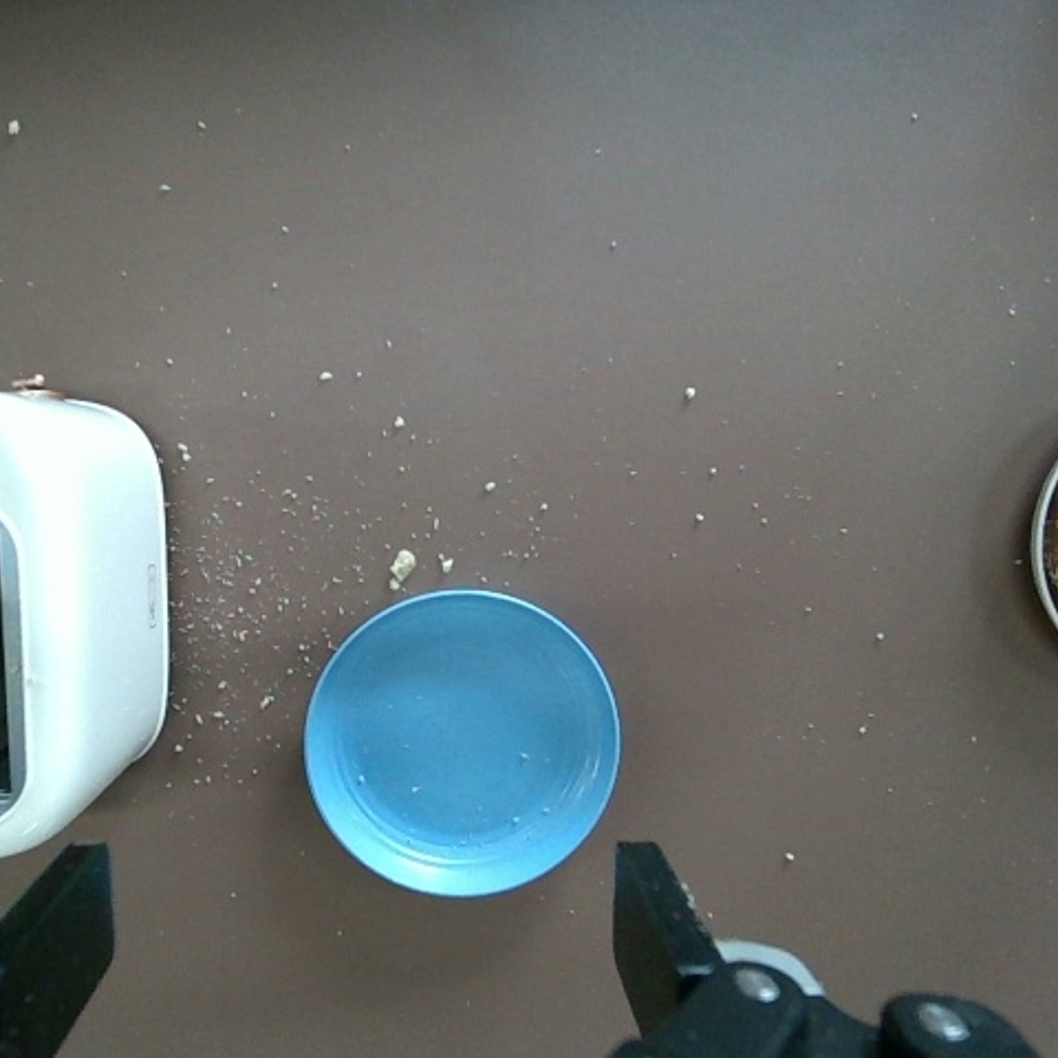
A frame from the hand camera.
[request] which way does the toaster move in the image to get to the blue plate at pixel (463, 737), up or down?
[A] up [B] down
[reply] B
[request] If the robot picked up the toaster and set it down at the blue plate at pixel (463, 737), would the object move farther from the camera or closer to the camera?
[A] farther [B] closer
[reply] A
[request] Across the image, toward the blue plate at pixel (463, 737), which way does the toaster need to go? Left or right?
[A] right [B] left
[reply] A
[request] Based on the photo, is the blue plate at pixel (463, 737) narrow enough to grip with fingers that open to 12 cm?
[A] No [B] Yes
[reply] A
